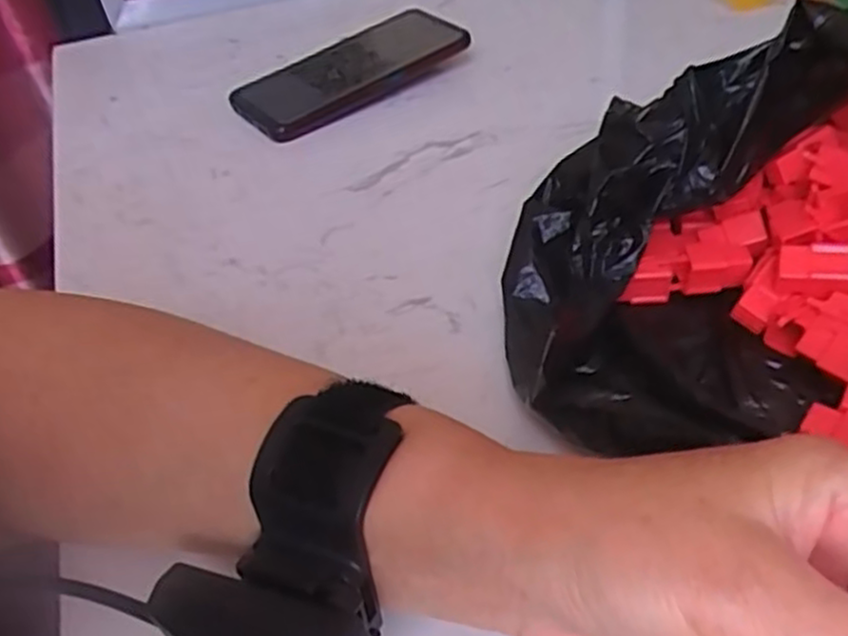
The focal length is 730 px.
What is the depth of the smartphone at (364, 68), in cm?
50.7
